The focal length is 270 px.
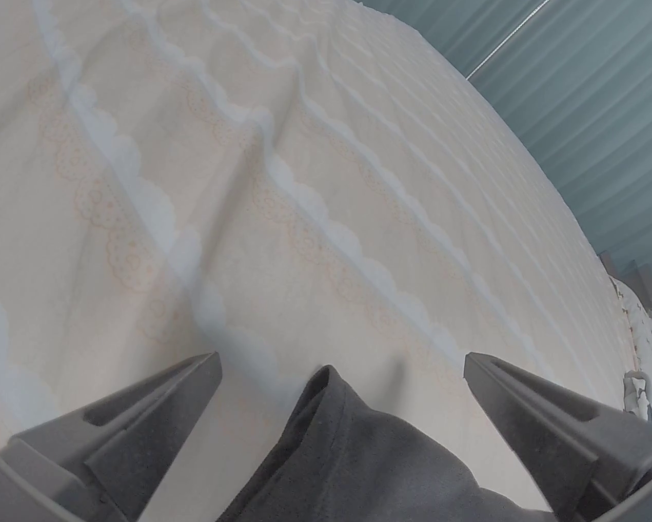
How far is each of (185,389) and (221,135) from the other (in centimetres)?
12.7

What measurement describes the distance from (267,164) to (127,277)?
9.1 cm

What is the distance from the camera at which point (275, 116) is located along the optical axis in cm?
14.3

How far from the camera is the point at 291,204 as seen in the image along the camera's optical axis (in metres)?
0.14

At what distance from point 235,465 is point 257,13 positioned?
0.39 meters

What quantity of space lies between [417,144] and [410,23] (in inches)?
53.41

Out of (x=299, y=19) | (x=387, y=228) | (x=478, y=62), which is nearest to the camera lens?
(x=387, y=228)

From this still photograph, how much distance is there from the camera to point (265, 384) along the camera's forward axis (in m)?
0.10

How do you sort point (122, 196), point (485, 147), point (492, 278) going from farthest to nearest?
point (485, 147), point (492, 278), point (122, 196)

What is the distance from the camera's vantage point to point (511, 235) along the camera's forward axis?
294mm

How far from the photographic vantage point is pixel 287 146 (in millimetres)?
157

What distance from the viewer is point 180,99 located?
0.13 meters

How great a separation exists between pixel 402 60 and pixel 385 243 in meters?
0.46

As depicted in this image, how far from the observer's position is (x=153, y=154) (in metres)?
0.11

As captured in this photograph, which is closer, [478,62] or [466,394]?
[466,394]

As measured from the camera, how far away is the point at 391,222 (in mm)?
179

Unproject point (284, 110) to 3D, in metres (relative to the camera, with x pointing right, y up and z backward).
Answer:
(-0.028, 0.098, -0.157)

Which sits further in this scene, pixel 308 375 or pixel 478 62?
pixel 478 62

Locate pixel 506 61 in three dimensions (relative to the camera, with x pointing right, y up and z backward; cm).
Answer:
(85.7, 92.9, -88.0)

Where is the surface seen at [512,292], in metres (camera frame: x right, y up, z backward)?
(0.189, -0.037, -0.236)

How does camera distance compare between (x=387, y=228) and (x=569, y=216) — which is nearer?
(x=387, y=228)

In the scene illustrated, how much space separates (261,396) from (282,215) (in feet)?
0.28

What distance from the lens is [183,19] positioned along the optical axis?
0.16 m
